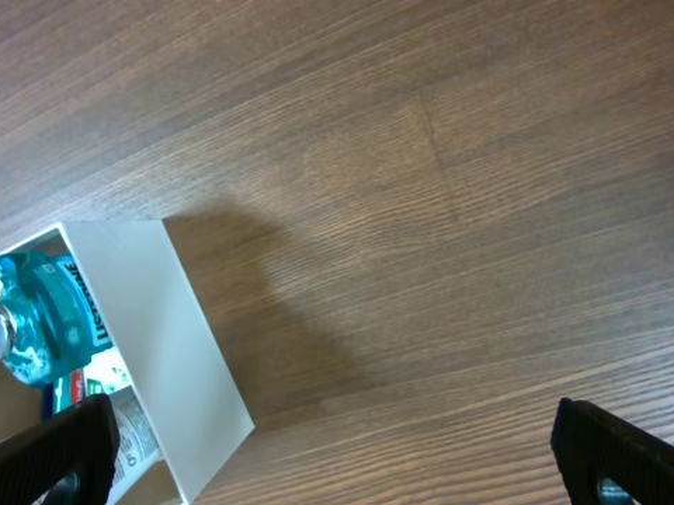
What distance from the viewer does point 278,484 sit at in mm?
366

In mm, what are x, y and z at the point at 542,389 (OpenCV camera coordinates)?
(146, 97, 318)

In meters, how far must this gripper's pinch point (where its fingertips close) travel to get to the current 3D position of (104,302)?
0.224

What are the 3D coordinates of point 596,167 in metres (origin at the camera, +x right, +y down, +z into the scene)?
(0.174, -0.057, 0.300)

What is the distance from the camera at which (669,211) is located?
0.959 feet

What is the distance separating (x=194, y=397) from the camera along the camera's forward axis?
313 mm

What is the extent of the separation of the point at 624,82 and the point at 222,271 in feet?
1.031

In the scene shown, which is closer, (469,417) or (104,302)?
(104,302)

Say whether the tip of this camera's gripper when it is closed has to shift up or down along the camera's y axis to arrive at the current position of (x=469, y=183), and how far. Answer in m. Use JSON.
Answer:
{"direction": "up", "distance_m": 0.083}

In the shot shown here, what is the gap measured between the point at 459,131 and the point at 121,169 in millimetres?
268

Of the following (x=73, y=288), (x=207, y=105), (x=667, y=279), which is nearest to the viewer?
(x=73, y=288)

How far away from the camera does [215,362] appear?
1.161ft

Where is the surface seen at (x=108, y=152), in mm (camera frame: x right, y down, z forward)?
(-186, -82, 375)

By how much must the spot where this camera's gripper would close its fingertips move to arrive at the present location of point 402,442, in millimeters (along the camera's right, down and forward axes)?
(48, 109, 247)

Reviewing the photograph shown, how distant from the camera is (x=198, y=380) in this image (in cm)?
32.3

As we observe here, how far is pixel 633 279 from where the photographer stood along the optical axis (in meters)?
0.300

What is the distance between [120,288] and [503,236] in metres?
0.256

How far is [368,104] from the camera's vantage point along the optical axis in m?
0.328

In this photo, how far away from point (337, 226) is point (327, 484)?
203mm

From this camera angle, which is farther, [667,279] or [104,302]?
[667,279]

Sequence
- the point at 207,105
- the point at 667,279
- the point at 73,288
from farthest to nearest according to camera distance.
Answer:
the point at 207,105, the point at 667,279, the point at 73,288

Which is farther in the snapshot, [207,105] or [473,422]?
[207,105]

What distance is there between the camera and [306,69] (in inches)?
13.20

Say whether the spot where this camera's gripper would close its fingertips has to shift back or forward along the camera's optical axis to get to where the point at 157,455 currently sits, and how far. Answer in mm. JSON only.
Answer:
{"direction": "forward", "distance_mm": 191}

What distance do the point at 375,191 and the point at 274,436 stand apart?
209 mm

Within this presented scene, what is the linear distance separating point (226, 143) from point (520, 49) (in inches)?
8.72

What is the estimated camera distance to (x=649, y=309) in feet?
0.982
